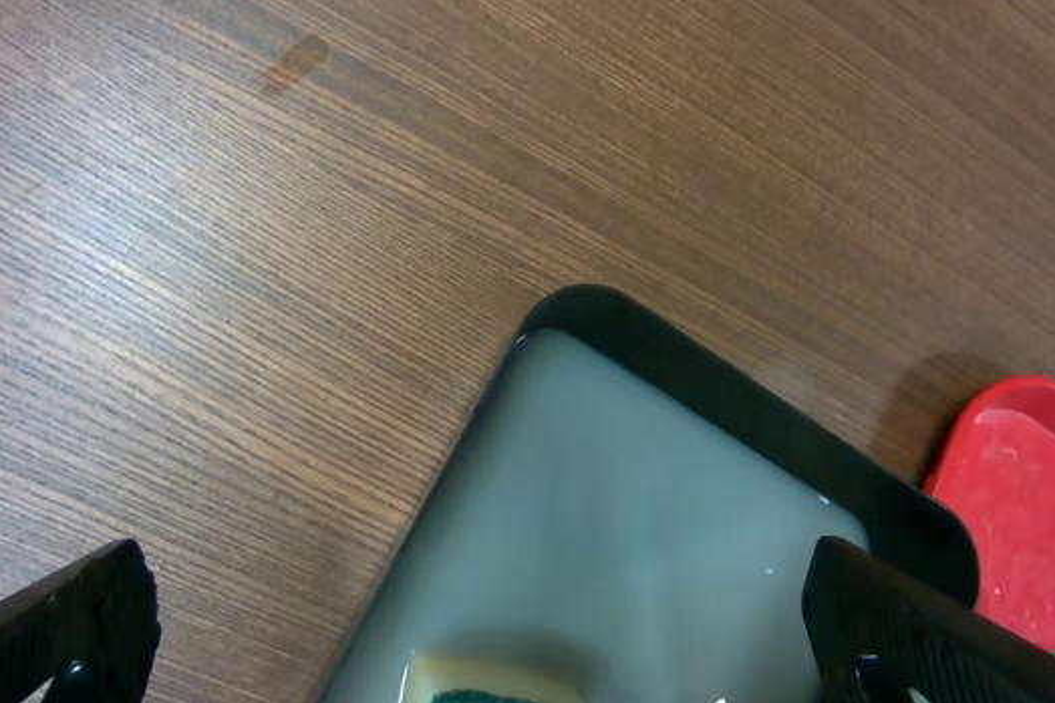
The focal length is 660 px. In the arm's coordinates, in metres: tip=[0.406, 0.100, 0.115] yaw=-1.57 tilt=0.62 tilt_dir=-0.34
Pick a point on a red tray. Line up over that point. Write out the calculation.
Red tray: at (1027, 476)
Spot straight below the gripper: (385, 489)
Error right in the image ~ 0.280 m
Error up in the image ~ 0.002 m
Image right, in the arm's axes = (cos(yaw), sin(yaw)) = (cos(-1.57), sin(-1.57)) = (0.001, -1.000)
Image up, in the arm's axes = (-sin(yaw), cos(yaw)) = (1.000, 0.001)
Move = error right * image right + error up * image up = 0.280 * (0.001, -1.000) + 0.002 * (1.000, 0.001) = (0.002, -0.280) m
New position = tip + move = (0.406, 0.100) + (0.002, -0.280) = (0.408, -0.180) m
Distance to move = sqrt(0.002**2 + (-0.280)**2) = 0.280 m
Lined up to begin with (within 0.02 m)? 0.280 >= 0.02, so no
